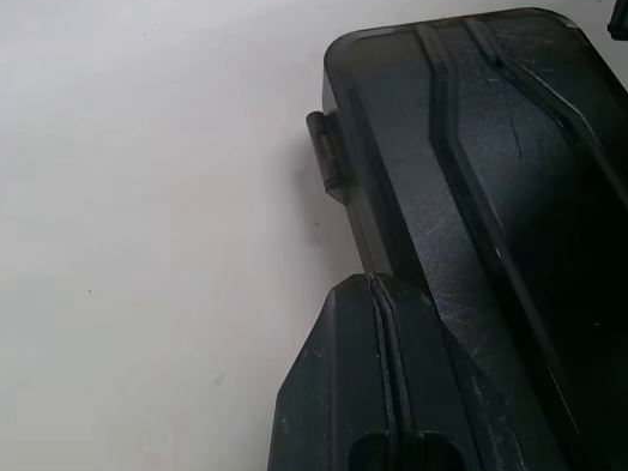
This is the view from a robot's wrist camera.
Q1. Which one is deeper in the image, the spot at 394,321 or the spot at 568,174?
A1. spot at 568,174

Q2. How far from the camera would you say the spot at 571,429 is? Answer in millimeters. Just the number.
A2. 80

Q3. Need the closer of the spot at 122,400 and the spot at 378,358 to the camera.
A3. spot at 378,358

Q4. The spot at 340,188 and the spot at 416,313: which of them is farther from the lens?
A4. spot at 340,188

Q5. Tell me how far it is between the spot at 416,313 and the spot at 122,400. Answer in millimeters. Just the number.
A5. 75

